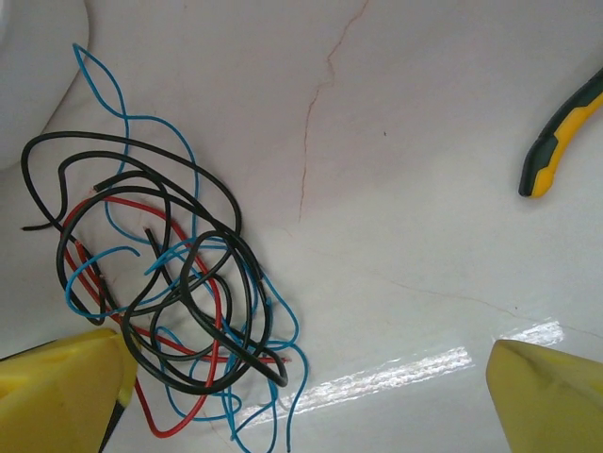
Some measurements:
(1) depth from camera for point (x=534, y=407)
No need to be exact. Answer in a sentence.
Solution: Point (x=534, y=407) sits 0.08 metres from the camera.
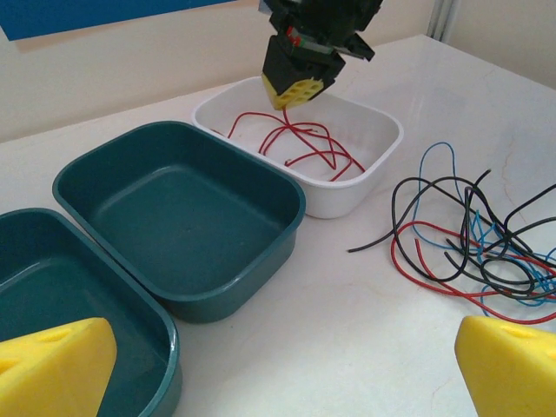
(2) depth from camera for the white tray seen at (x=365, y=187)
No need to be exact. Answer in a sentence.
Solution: The white tray seen at (x=365, y=187) sits 0.36 metres from the camera.
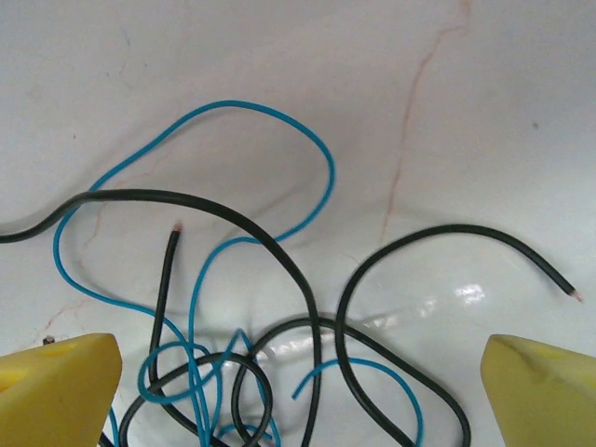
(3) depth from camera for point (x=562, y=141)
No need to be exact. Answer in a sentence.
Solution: Point (x=562, y=141) sits 0.12 metres from the camera.
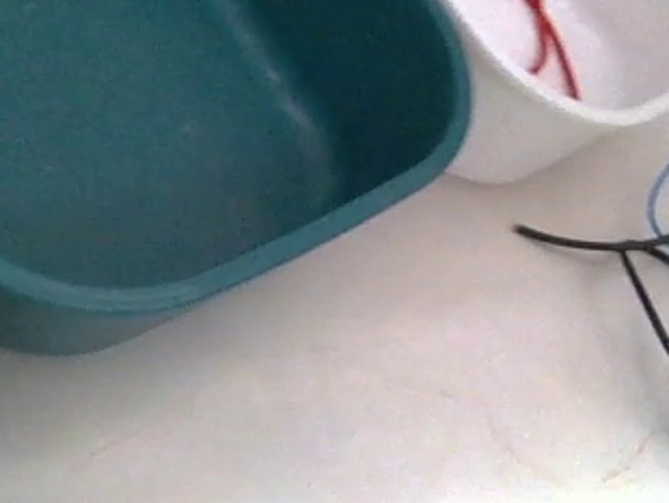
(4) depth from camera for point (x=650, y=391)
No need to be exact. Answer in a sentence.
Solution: Point (x=650, y=391) sits 0.31 metres from the camera.
